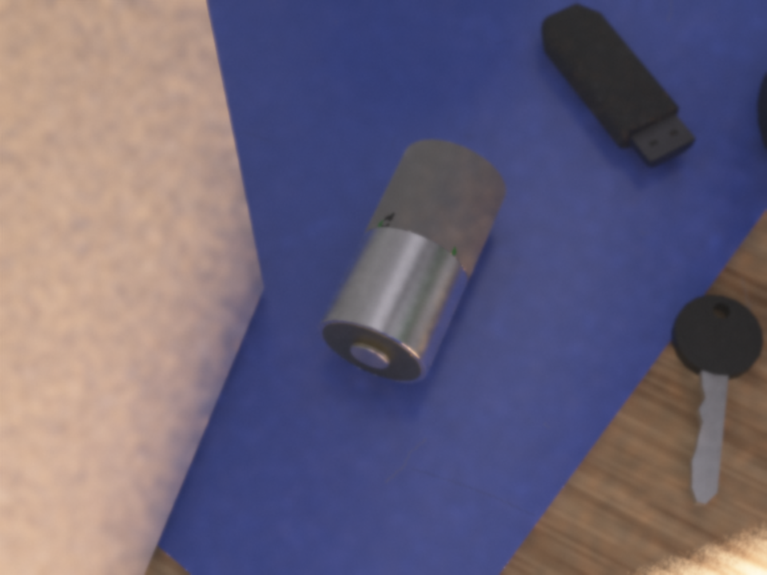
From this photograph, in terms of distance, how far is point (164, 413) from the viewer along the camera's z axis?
8.10 inches

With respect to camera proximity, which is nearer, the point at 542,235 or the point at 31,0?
the point at 31,0

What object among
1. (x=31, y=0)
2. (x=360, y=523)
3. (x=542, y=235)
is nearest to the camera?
(x=31, y=0)

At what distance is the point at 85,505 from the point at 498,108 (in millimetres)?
154

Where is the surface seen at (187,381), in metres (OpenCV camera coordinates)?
(-0.039, 0.019, 0.215)

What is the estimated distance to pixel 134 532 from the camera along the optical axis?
0.209 metres

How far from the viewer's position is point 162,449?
21.1cm

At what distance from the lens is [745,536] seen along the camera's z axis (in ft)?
0.765

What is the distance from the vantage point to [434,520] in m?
0.233

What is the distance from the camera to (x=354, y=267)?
0.773 feet

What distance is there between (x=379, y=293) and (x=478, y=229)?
0.030m

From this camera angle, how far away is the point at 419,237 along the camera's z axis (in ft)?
0.768

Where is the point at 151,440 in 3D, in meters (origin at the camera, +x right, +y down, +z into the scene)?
(-0.043, 0.029, 0.203)

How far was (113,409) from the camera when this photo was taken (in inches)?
7.00

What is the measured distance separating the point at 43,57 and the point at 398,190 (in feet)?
0.419

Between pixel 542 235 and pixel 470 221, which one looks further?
pixel 542 235

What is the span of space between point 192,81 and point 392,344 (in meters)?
0.079

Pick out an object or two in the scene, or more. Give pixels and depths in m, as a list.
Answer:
- battery [414, 261]: 0.232 m
